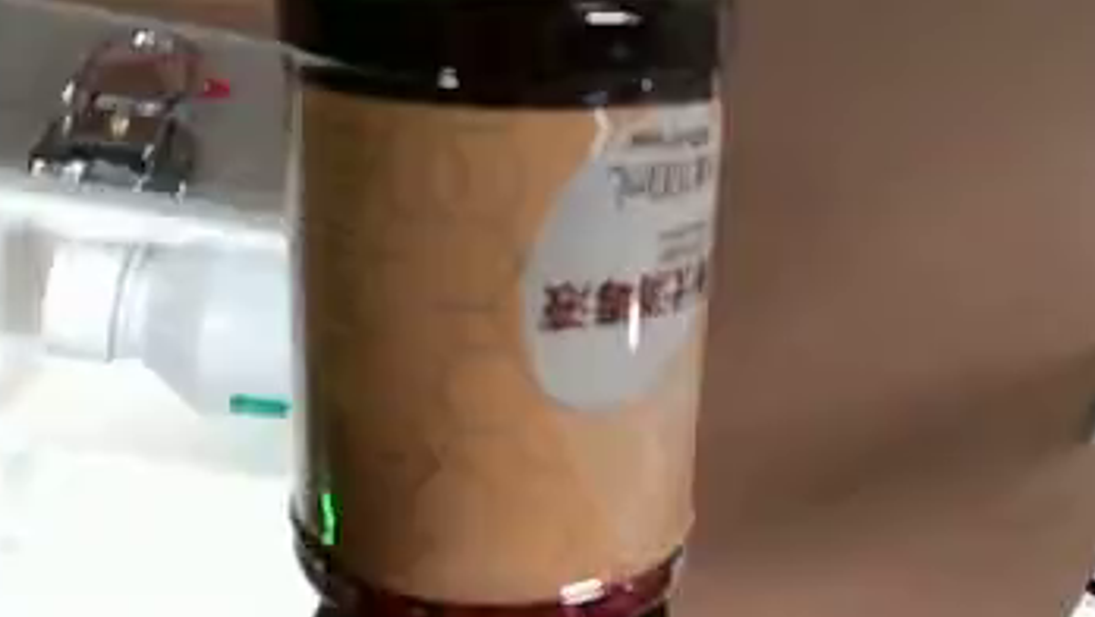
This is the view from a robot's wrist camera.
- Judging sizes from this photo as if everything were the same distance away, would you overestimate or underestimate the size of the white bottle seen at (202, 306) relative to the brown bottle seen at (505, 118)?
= underestimate
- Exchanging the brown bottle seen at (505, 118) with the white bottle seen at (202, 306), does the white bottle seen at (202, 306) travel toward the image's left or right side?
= right
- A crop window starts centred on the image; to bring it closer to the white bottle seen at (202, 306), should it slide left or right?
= left
